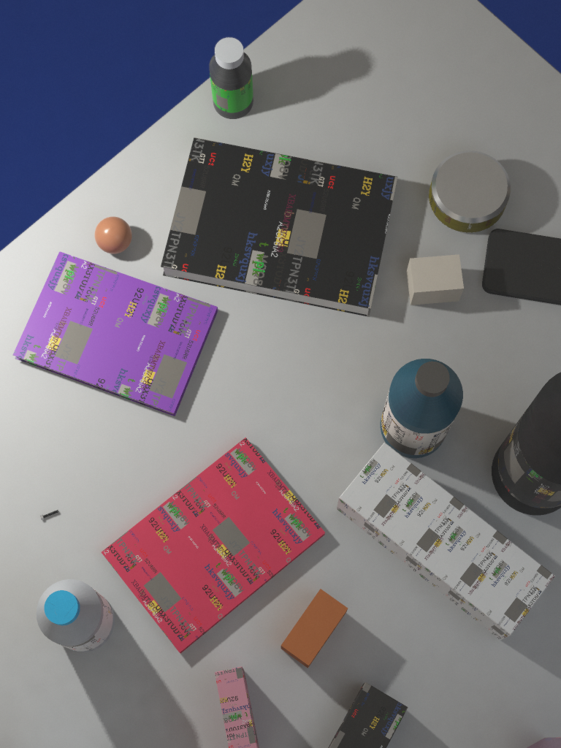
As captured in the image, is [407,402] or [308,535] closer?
[407,402]

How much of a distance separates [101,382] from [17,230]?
0.909 m

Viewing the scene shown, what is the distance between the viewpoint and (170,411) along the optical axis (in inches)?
50.79

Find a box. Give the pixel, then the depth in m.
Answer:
(444, 542), 1.201 m

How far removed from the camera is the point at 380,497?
3.981 feet

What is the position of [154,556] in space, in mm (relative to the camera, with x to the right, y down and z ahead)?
(-126, 183, 1248)

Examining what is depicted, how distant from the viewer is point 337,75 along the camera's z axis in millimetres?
1414

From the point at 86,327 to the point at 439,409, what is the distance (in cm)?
39.6

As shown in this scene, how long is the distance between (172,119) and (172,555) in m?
0.491

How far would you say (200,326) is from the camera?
1316 mm

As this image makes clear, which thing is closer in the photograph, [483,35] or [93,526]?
[93,526]

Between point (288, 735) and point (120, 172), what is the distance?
2.054ft

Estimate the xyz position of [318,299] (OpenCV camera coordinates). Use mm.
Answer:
(40, -79, 1317)

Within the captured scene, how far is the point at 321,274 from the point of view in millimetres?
1318

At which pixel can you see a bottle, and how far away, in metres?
(421, 407), 1.152 metres

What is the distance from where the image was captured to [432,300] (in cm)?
132.7

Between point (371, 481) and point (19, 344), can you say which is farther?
point (19, 344)

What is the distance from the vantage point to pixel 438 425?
116.7 cm

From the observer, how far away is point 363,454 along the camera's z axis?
1.290 meters
